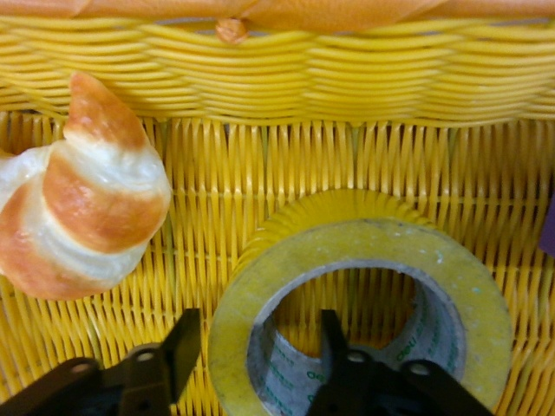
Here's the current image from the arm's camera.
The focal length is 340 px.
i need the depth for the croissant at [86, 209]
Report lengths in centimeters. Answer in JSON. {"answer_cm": 11.5}
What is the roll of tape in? A woven basket.
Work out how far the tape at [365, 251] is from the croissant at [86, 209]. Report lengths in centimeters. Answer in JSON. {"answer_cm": 9.6}
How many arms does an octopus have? An octopus has eight arms.
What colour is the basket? The basket is yellow.
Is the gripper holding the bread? No, it isn't.
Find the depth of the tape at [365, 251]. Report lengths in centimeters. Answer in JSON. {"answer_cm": 11.1}
